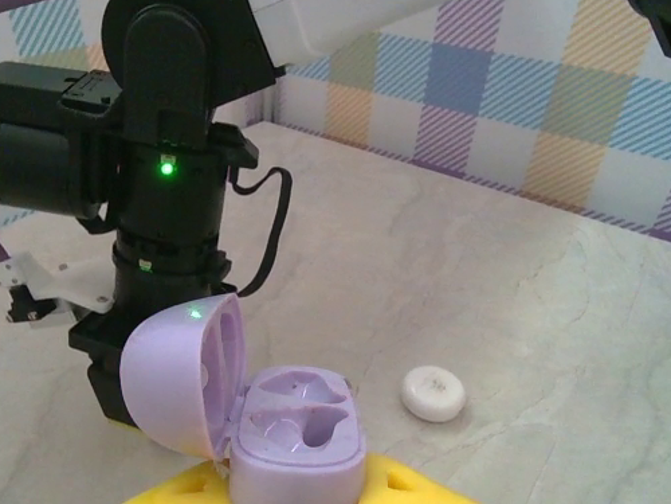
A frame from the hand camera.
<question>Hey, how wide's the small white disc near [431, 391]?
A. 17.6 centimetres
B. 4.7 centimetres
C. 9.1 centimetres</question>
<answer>B. 4.7 centimetres</answer>
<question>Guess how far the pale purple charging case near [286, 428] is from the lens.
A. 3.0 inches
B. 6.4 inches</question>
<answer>A. 3.0 inches</answer>
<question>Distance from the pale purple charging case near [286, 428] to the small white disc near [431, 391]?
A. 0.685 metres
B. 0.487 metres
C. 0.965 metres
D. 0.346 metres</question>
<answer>D. 0.346 metres</answer>
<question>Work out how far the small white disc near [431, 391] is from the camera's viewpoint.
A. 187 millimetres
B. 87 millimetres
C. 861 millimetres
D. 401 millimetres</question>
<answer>D. 401 millimetres</answer>
